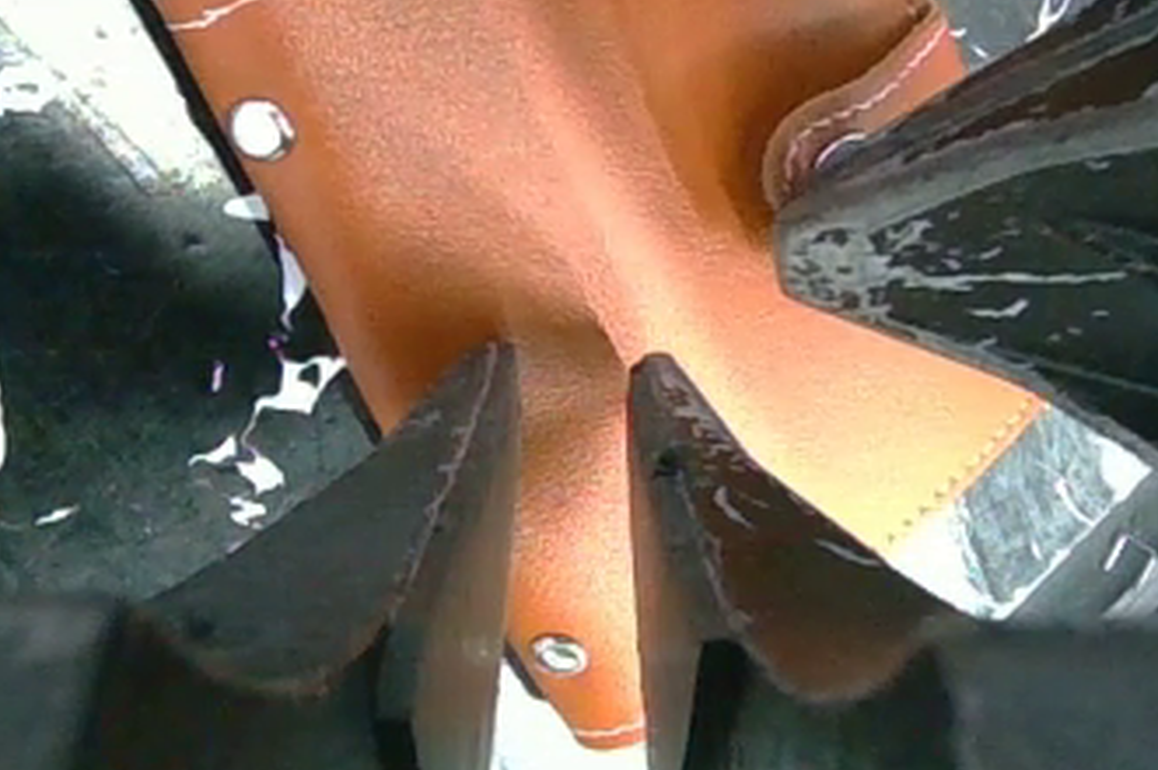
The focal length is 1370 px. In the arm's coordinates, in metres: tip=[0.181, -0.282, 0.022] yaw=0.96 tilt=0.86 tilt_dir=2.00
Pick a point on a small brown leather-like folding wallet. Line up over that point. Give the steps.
Small brown leather-like folding wallet: at (526, 82)
Where the gripper would land: (554, 380)
Gap right in the picture ≈ -0.005 m
Gap up in the picture ≈ 0.033 m
Picture right, in the arm's axes = (cos(yaw), sin(yaw)) = (cos(0.96), sin(0.96)) = (0.574, 0.819)
Picture up, in the arm's axes = (-sin(yaw), cos(yaw)) = (-0.819, 0.574)
Move = gap right × picture right + gap up × picture up = -0.005 × (0.574, 0.819) + 0.033 × (-0.819, 0.574) = (-0.030, 0.015) m
Goal = tip + move = (0.181, -0.282) + (-0.030, 0.015) = (0.151, -0.267) m
Length of the move = √((-0.030)² + 0.015²) = 0.034 m
Lined up already (within 0.02 m)? 0.034 ≥ 0.02, so no
